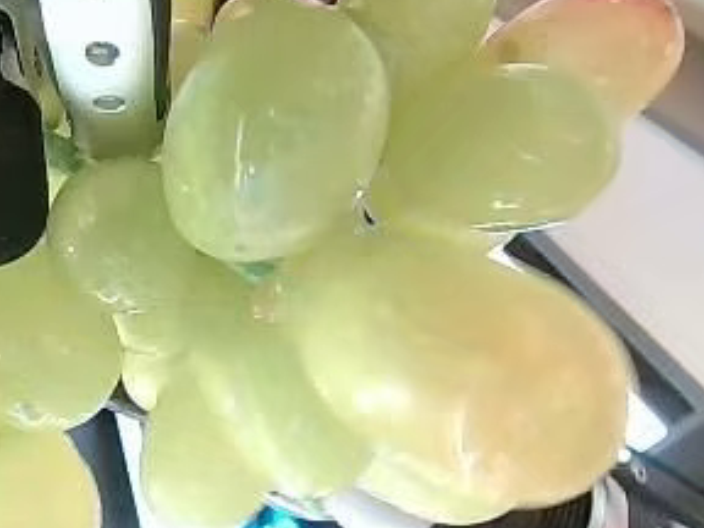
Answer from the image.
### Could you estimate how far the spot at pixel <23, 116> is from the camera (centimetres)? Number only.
9.6

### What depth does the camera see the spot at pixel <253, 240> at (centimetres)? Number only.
9.9

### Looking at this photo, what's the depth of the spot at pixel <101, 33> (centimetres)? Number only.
9.5

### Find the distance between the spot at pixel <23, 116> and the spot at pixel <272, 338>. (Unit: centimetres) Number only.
4.6

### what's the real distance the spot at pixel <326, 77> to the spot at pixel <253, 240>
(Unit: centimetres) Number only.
2.2

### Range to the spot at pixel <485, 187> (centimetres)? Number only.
11.3

